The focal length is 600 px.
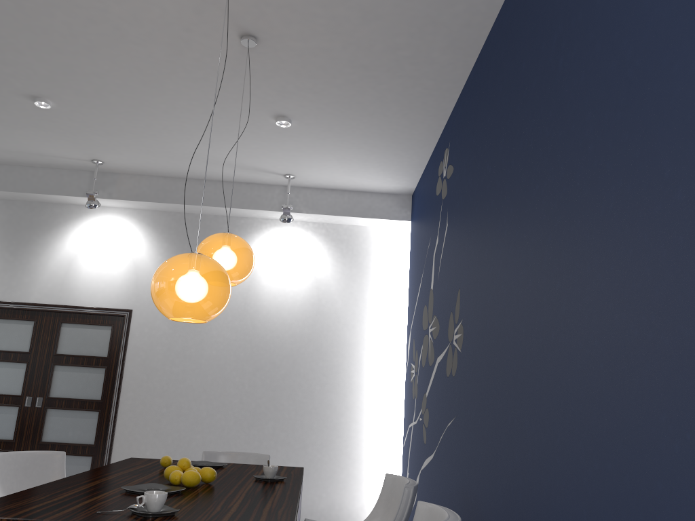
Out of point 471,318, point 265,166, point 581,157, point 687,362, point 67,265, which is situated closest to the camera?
point 687,362

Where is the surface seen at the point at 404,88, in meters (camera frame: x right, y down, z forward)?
(0.42, -1.27, 4.46)

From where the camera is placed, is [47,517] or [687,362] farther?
[47,517]

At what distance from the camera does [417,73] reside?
4250mm

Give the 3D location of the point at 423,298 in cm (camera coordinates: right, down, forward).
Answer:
(69, 35, 548)

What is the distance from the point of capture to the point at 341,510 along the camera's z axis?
6186 mm

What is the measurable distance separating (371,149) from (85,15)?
8.59 ft

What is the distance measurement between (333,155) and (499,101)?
2.54m

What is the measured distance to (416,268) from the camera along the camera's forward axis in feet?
19.7

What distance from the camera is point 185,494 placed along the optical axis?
8.50 feet

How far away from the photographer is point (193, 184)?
6588mm

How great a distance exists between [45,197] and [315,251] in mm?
3007

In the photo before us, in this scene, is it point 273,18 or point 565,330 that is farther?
point 273,18

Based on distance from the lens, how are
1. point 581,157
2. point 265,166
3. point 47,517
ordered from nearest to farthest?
point 47,517
point 581,157
point 265,166

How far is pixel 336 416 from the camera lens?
6.40m

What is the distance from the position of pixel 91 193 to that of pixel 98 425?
7.89ft

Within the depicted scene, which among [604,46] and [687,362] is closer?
[687,362]

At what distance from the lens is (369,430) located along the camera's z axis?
638 cm

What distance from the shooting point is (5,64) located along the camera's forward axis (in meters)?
4.46

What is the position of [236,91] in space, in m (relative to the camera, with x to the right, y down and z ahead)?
(-0.86, -1.31, 4.66)

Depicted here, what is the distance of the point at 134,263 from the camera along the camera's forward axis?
262 inches

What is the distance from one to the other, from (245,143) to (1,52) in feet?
6.68

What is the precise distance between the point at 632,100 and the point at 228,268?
7.54ft
